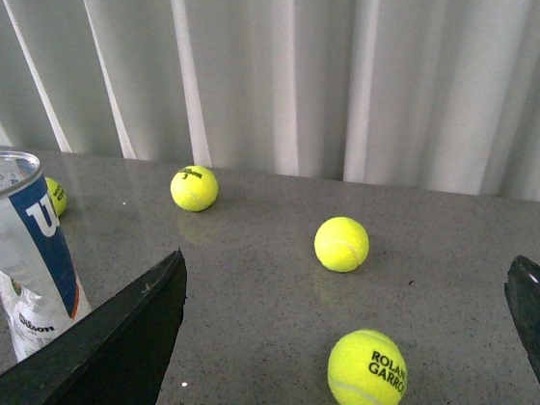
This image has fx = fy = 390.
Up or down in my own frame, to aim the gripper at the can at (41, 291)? down
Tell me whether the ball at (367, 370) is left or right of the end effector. right
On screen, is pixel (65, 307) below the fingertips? yes
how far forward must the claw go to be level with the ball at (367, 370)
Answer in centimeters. about 11.7 cm
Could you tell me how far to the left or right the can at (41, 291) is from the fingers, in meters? 0.201 m left
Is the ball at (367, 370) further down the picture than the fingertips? yes
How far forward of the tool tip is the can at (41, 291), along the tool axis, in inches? about 4.7 in
